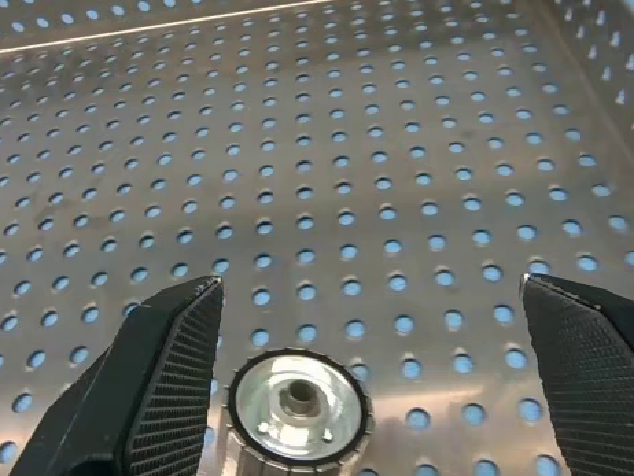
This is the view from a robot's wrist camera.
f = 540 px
How distant is the metal rollers @ column 294, row 430 from pixel column 513, row 70 (centimeters)? Just the number.
20.6

What's the depth to the metal rollers @ column 294, row 430 (centimeters)? Just the number.
15.2

Is pixel column 513, row 70 more distant from the camera than 21 cm?
yes

